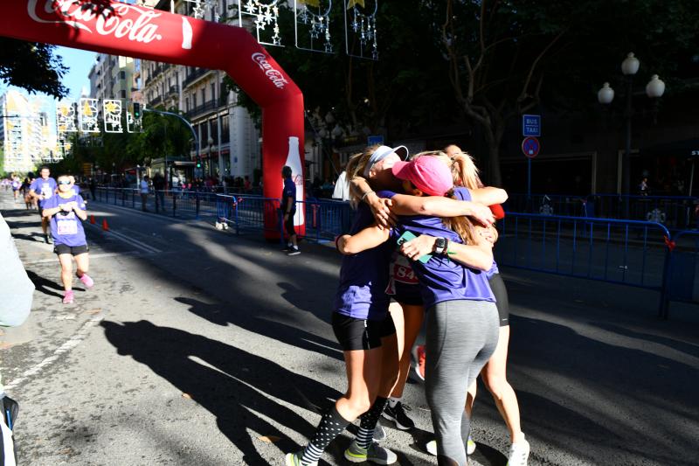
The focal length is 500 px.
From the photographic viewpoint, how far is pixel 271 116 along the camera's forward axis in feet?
39.0

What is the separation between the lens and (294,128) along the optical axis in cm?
1180

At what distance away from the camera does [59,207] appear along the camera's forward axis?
666 centimetres

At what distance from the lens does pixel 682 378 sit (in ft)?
13.6

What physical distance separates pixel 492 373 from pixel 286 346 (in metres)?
2.65

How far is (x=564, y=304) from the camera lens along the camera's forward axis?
21.2 ft

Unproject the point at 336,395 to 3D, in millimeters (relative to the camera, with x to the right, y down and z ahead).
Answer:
(-97, 1244, 3861)

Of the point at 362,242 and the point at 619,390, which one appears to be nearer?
the point at 362,242

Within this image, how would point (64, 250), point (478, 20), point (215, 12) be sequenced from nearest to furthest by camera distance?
1. point (64, 250)
2. point (478, 20)
3. point (215, 12)

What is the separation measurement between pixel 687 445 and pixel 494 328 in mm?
1886

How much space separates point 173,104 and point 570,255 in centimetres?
5955

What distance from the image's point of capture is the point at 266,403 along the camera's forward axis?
3730mm

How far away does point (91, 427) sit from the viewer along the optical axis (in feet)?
11.1

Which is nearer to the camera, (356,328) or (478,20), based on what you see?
(356,328)

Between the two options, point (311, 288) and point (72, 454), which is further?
point (311, 288)

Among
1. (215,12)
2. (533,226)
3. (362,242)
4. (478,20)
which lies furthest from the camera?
(215,12)

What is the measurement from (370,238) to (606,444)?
2.10m

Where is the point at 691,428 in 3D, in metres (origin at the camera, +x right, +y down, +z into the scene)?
(2.25, 1.29, 3.32)

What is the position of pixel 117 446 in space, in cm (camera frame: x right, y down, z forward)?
(-144, 133, 314)

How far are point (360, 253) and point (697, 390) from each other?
3135mm

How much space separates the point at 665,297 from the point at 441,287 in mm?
4871

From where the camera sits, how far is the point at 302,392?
390cm

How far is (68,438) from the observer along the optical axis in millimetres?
3240
